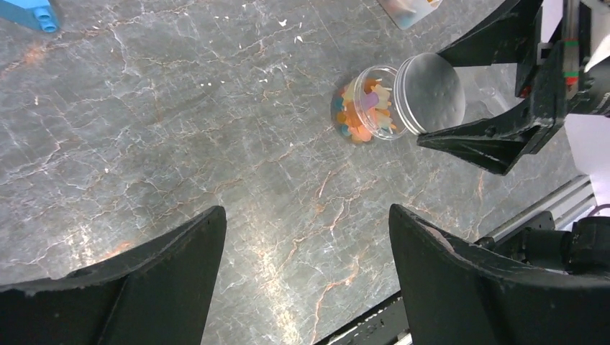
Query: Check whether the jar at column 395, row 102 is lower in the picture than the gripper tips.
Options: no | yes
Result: no
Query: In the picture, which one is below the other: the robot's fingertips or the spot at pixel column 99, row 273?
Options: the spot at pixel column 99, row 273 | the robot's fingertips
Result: the spot at pixel column 99, row 273
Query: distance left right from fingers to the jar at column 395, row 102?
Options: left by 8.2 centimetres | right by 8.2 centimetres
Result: right by 8.2 centimetres
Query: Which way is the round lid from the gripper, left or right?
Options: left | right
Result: right
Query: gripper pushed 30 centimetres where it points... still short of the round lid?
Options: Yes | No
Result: No
